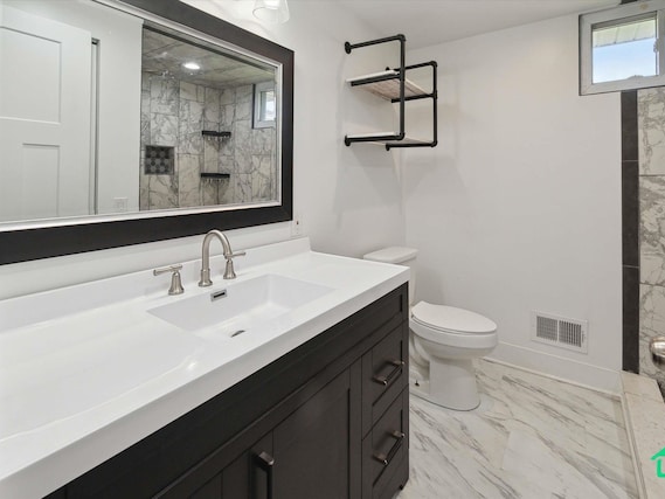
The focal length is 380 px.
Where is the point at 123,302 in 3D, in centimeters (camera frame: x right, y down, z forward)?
(-62, 16, 113)

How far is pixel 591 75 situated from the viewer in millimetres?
2228

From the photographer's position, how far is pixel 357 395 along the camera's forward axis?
3.86 ft

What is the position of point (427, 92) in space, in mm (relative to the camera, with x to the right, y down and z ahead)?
(668, -1106, 2653)

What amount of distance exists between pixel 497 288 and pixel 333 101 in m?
1.68

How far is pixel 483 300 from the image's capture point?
2699 mm

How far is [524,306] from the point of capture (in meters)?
2.54

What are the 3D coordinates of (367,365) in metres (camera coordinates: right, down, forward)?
(0.12, 0.38, 1.24)

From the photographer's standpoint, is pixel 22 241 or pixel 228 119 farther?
pixel 228 119

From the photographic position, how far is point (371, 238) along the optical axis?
8.25 feet

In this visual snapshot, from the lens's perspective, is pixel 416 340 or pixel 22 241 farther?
pixel 416 340

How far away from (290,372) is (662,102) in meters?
2.47

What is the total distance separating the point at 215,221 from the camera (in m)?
1.45

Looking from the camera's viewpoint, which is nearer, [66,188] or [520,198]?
[66,188]

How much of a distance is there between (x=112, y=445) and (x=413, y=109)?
9.33 ft

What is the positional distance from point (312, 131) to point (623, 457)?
2.15 meters

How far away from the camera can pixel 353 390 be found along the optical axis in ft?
3.80

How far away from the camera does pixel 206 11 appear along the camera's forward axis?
1.37m

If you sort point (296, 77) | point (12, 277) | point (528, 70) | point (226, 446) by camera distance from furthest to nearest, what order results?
1. point (528, 70)
2. point (296, 77)
3. point (12, 277)
4. point (226, 446)

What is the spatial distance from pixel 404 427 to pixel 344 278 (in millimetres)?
691

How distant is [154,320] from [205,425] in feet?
1.23

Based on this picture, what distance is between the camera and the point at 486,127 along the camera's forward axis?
8.46 ft

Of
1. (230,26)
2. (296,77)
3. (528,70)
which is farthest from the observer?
(528,70)
